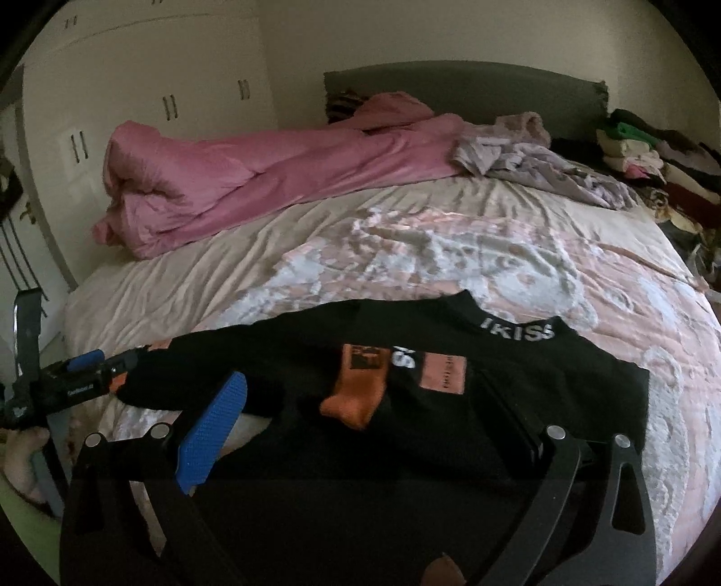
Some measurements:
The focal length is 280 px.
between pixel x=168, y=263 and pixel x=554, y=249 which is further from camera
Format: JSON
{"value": "pixel x=168, y=263"}
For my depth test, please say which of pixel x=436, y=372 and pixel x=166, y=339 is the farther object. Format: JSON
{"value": "pixel x=166, y=339"}
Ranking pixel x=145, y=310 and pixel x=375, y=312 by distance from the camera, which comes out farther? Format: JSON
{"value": "pixel x=145, y=310"}
